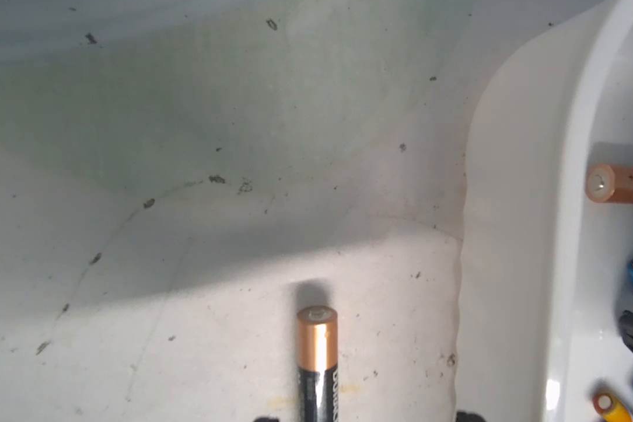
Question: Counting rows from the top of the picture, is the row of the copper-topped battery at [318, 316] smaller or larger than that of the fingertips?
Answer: Smaller.

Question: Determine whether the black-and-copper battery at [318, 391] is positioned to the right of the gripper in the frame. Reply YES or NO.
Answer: NO.

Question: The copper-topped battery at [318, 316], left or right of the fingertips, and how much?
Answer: Left 0.016 m.

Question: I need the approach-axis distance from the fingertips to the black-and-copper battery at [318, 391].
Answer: About 0.028 m.

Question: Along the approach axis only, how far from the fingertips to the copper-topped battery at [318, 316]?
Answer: About 0.038 m.

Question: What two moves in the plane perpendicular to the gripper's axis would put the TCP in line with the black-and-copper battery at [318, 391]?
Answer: Left 0.016 m and down 0.025 m.

